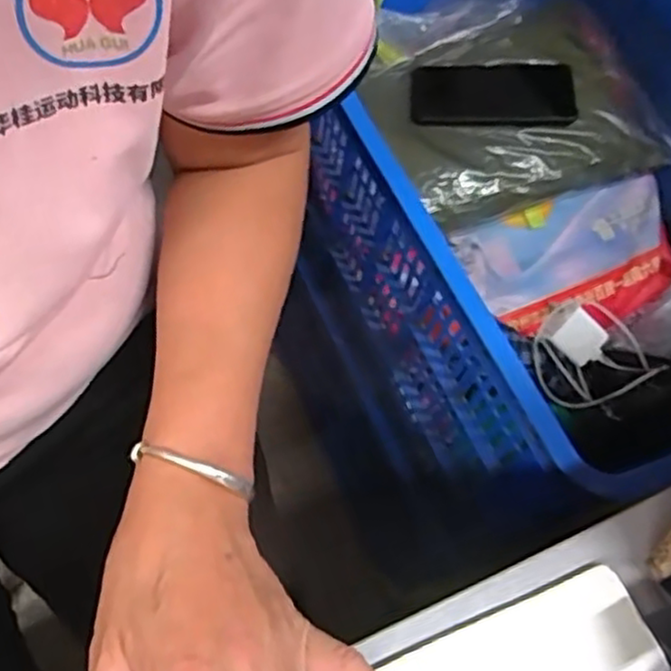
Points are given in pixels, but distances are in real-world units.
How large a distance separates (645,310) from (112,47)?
0.751 metres

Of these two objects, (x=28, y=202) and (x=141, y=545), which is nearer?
(x=28, y=202)

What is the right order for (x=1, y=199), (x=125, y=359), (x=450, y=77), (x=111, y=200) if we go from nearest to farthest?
1. (x=1, y=199)
2. (x=111, y=200)
3. (x=125, y=359)
4. (x=450, y=77)

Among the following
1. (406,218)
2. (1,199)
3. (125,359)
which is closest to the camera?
(1,199)

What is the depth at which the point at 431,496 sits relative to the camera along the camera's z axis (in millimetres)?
785

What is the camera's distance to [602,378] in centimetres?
80.1

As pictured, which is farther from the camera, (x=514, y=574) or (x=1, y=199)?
(x=514, y=574)

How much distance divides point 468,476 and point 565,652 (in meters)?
0.384

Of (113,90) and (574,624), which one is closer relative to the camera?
(113,90)

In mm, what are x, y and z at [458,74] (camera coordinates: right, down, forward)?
(133, -286, 800)

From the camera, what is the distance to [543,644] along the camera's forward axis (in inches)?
12.42

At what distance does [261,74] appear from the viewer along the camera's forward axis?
309 millimetres

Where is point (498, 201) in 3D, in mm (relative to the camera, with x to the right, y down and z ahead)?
(170, -141, 772)

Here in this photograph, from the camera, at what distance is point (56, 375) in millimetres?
357

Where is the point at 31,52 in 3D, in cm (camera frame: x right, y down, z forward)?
(-9.9, -9.2, 22.3)

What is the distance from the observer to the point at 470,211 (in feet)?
2.511

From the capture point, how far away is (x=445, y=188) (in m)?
0.764

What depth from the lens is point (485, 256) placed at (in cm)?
80.0

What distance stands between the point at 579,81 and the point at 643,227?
0.172 meters

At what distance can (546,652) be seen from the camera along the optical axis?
31.3 cm

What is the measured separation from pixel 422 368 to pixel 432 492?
0.149m

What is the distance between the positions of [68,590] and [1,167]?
315 mm

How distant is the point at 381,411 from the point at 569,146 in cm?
35.0
